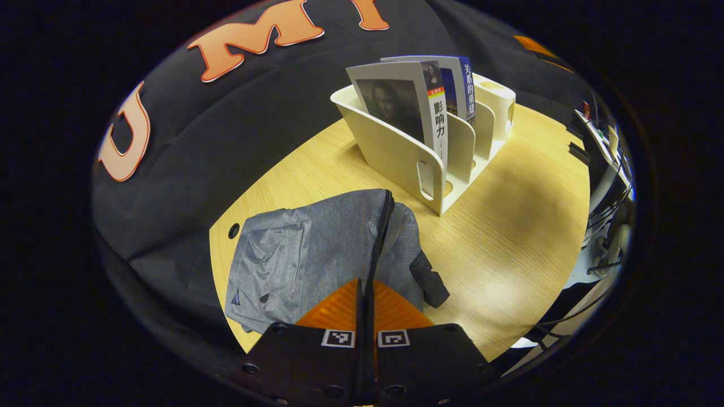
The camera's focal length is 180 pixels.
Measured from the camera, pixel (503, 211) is 23.5cm away.
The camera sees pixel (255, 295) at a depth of 24.3cm.
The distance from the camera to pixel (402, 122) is 21.8cm.
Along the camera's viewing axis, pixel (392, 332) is 6.5cm out.
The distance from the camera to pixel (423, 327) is 7.3cm.
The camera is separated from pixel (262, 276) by 26.6cm.
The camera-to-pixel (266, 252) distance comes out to 29.3cm.
